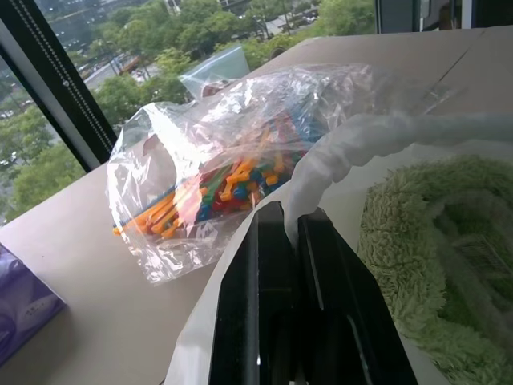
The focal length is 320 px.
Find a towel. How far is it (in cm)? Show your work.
Pixel: (433, 241)
Edge pixels: (434, 162), (434, 364)
Size in the image = 364 - 162 = 202 px
True size: about 6.2 cm
Distance = focal length * true size / size in the image = 320 * 6.2 / 202 = 9.8 cm
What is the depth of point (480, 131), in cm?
9.9
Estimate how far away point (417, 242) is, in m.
0.10
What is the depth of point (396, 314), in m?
0.10
